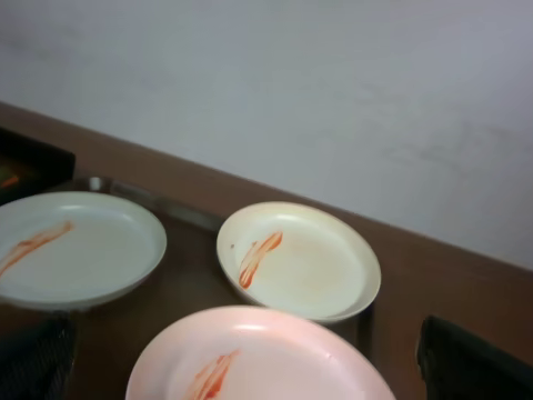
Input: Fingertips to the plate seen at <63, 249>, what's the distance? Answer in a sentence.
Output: From the fingertips, the distance to the plate seen at <63, 249> comes to 0.348 meters.
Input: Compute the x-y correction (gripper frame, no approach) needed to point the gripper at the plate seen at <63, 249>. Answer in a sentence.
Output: The gripper should go 0.195 meters to the left and 0.137 meters down.
